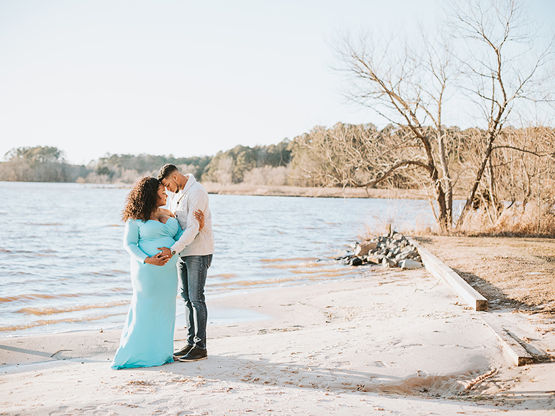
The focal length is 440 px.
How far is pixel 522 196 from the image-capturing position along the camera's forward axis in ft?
57.4

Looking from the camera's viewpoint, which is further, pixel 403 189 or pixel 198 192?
pixel 403 189

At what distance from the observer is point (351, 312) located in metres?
7.98

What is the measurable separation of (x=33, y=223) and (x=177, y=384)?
26435 mm

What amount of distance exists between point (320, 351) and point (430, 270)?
6672 millimetres

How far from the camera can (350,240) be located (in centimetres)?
2220

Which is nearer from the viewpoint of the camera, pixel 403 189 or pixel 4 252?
pixel 4 252

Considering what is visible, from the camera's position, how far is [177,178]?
5200mm

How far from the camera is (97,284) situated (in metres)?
11.2

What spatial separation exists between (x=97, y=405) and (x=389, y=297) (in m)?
6.50

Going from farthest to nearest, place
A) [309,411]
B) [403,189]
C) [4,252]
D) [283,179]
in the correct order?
[283,179] > [403,189] > [4,252] > [309,411]

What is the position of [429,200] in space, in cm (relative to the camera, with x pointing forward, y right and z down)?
(1821, 618, -32)

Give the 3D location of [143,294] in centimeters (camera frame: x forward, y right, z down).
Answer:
(489, -149, 96)

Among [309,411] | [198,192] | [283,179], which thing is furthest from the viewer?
[283,179]

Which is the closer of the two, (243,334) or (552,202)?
(243,334)

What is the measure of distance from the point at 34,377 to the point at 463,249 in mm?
11143

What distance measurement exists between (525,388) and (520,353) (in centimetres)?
66

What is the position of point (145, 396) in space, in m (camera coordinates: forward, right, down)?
(3.83, -1.15, 1.64)

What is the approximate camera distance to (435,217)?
58.9ft

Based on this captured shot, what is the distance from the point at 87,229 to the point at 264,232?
10.0 metres

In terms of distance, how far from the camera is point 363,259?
50.1 ft

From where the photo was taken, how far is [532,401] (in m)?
3.74

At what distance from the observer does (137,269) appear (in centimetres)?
490
